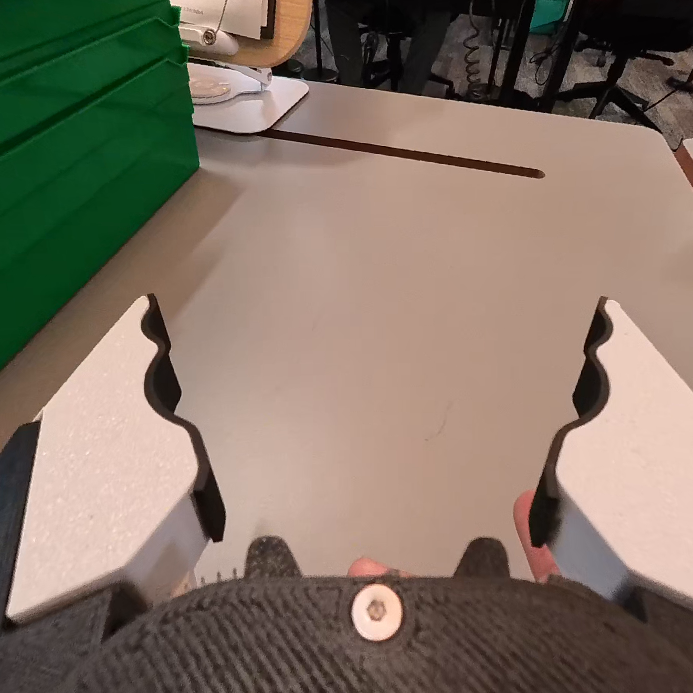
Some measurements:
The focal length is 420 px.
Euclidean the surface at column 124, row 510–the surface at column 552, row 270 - 335 mm.
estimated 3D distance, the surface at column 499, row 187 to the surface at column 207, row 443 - 350 mm.
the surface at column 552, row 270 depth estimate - 324 mm.
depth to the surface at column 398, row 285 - 312 mm.
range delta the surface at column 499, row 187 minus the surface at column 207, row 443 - 163 mm.
